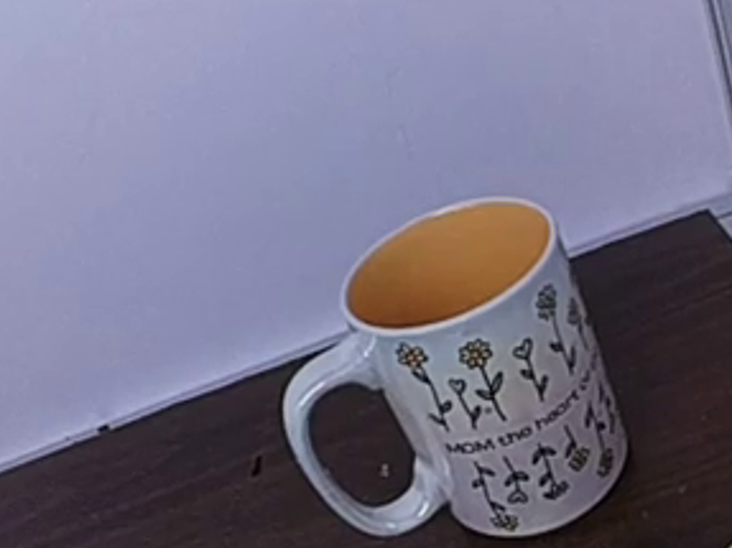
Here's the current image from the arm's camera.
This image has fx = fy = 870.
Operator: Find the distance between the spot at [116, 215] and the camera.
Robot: Estimated at 21.1 in.
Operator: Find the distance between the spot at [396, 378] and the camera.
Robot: Estimated at 12.3 in.
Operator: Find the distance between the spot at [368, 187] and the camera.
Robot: Estimated at 20.9 in.
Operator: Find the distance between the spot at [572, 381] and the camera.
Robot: Estimated at 12.4 in.
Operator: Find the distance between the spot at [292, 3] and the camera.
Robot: Estimated at 18.9 in.
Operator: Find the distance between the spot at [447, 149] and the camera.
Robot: Estimated at 20.5 in.
